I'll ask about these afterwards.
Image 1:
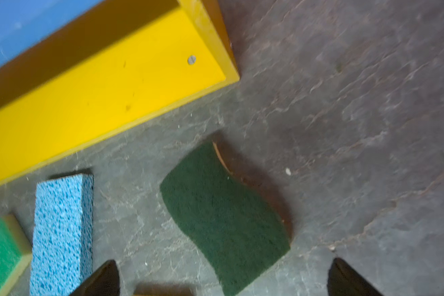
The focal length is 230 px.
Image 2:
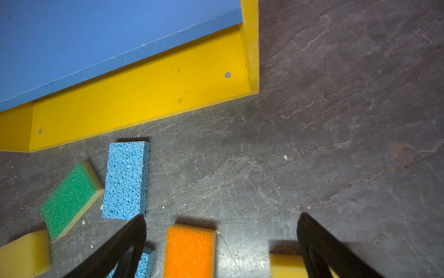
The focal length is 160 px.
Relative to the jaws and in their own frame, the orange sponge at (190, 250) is 0.038 m to the left, 0.137 m down and 0.062 m forward.
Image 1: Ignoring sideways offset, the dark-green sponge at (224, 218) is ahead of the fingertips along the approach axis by 0.087 m.
